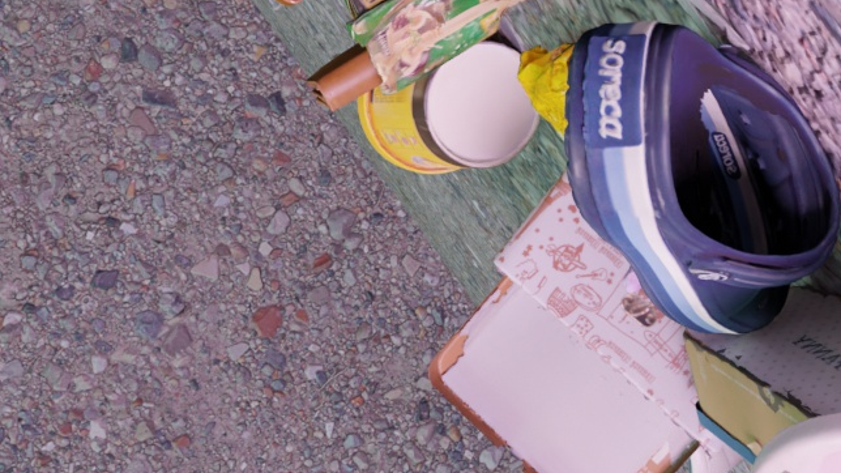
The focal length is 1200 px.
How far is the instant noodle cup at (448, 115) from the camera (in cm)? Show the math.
Opposite edges: (362, 128), (520, 55)
Real size ≈ 13.2 cm
Size in the image = √((520 - 362)² + (128 - 55)²) = 174 px
Distance from the camera = focal length · real size / size in the image = 1200 · 13.2 / 174 = 91.0 cm
